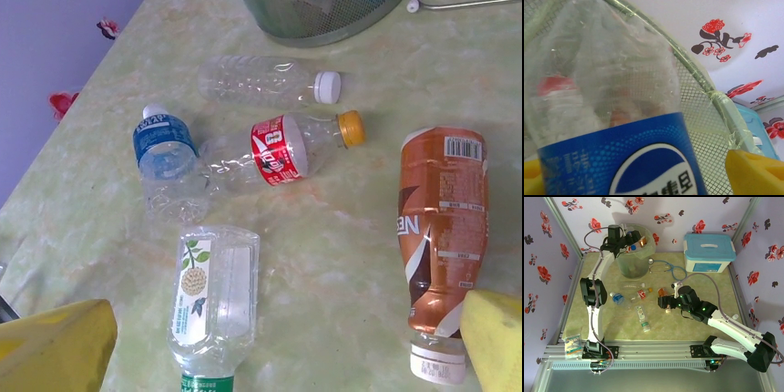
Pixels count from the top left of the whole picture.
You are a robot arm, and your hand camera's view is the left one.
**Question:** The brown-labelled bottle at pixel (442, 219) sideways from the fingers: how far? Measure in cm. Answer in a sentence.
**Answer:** Laterally, the brown-labelled bottle at pixel (442, 219) lies away from the gripper tips by 10.0 centimeters to the right.

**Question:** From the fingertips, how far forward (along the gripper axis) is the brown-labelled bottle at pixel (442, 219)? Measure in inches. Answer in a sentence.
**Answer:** Moving straight along its axis, the tool tip reaches the level of the brown-labelled bottle at pixel (442, 219) after 4.8 inches.

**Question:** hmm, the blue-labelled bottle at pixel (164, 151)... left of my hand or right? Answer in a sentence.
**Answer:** To reach the blue-labelled bottle at pixel (164, 151), the hand has to go left.

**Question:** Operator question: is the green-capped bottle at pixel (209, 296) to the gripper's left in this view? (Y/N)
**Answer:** Y

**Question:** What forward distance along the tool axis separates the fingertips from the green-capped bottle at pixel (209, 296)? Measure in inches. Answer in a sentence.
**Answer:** Along the gripper's pointing direction, the green-capped bottle at pixel (209, 296) lies ahead of the fingertips by 5.2 inches.

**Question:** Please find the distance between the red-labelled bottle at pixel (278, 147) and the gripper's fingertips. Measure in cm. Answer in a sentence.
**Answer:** Measured at the fingertips, my distance to the red-labelled bottle at pixel (278, 147) is 21.8 centimeters.

